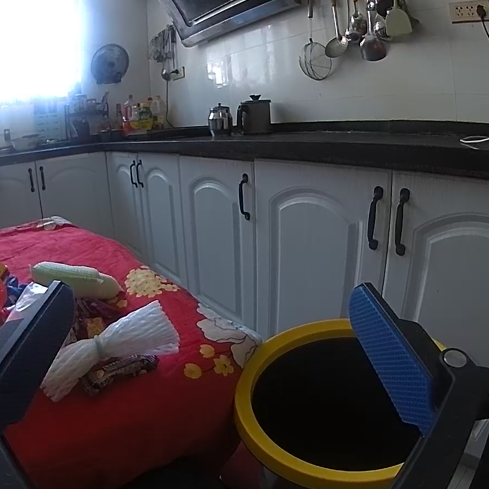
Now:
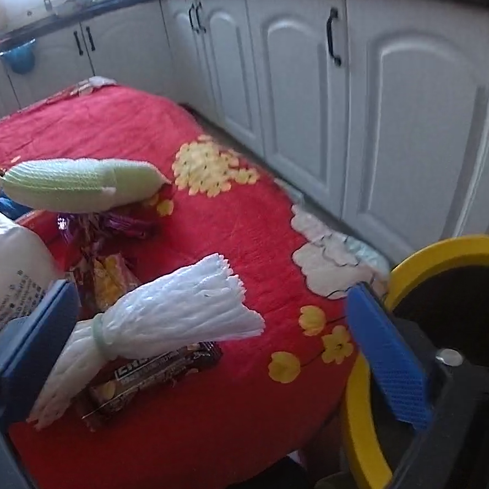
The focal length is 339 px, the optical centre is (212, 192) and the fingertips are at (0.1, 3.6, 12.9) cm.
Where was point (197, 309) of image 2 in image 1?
[150, 324]
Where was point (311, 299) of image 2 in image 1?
[206, 341]
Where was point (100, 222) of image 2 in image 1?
[87, 303]
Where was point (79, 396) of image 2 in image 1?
[83, 377]
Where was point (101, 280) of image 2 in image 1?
[92, 328]
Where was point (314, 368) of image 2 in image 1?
[210, 374]
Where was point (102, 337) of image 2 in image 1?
[100, 342]
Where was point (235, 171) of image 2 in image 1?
[164, 285]
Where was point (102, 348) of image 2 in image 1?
[99, 348]
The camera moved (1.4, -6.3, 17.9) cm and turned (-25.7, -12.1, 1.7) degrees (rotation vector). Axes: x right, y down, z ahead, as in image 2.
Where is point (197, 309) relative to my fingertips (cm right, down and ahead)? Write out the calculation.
Match in image 1: (150, 324)
Lens distortion: too large to triangulate
Depth ≈ 12.3 cm
Right of the camera ≈ -0.6 cm
Down from the camera ≈ 4.4 cm
From the fingertips = (right, down, depth) − fingertips = (-0.6, 4.4, 12.3) − (0.1, 3.6, 12.9) = (-0.7, 0.8, -0.6) cm
Between the fingers? yes
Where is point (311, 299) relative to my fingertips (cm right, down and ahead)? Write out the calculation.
Match in image 1: (206, 341)
Lens distortion: too large to triangulate
Depth ≈ 18.1 cm
Right of the camera ≈ 5.7 cm
Down from the camera ≈ 6.1 cm
From the fingertips = (right, down, depth) − fingertips = (5.7, 6.1, 18.1) − (0.1, 3.6, 12.9) = (5.6, 2.5, 5.2) cm
Between the fingers? no
